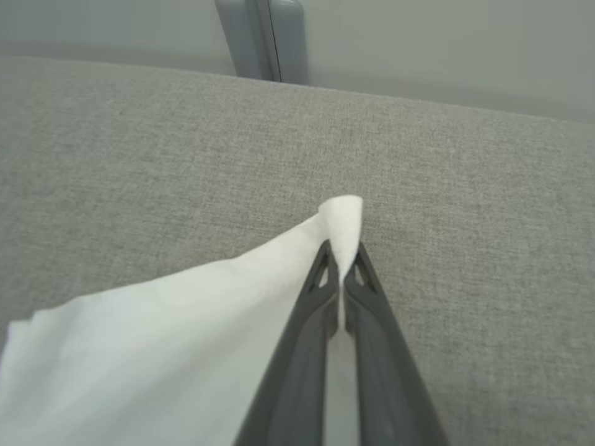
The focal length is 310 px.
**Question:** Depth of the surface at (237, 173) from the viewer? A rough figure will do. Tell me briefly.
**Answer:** About 14cm.

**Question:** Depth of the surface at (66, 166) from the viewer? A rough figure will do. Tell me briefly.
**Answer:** About 14cm.

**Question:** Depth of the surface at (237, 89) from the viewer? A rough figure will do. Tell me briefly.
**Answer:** About 17cm.

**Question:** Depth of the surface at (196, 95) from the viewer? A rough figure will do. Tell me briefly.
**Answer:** About 16cm.

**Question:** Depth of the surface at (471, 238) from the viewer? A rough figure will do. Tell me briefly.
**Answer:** About 12cm.

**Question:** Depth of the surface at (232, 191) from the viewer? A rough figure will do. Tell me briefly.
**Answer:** About 13cm.

